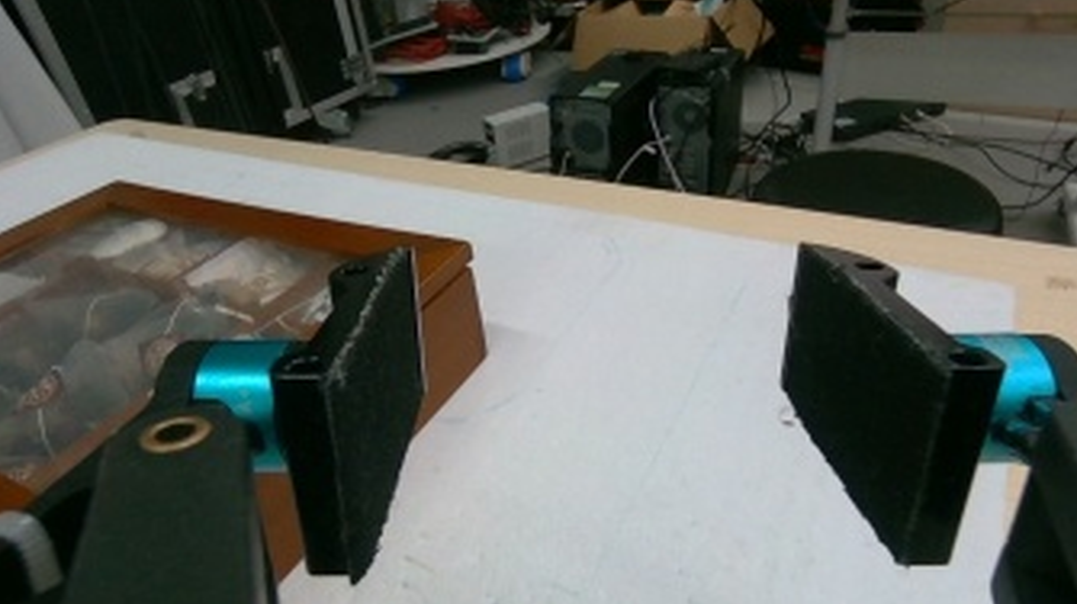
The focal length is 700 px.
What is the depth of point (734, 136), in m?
1.93
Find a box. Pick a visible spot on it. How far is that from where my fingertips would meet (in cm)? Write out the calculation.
Where the fingertips would meet: at (604, 377), depth: about 11.2 cm
Box: at (638, 20), depth: about 237.2 cm
Forward = object depth - fingertip depth = 237.2 - 11.2 = 226.0 cm
Right of the fingertips: about 29.3 cm
Down from the fingertips: about -108.0 cm
Total distance = sqrt(forward^2 + right^2 + down^2) = sqrt(226.0^2 + 29.3^2 + (-108.0)^2) = 252.2 cm
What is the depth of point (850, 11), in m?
1.51
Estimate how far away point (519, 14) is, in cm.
295.5
